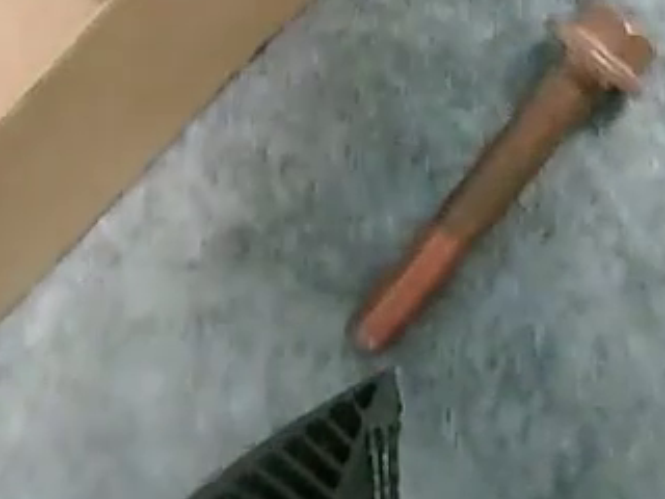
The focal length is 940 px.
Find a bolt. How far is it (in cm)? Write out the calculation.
Position in the image: (508, 169)
Opposite edges: (366, 298), (633, 19)
Size in the image = √((633 − 366)² + (298 − 19)²) = 386 px
True size ≈ 7.0 cm
Depth = focal length × true size / size in the image = 940 × 7.0 / 386 = 17.0 cm
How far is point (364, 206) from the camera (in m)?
0.18
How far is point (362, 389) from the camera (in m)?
0.12
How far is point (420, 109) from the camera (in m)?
0.18
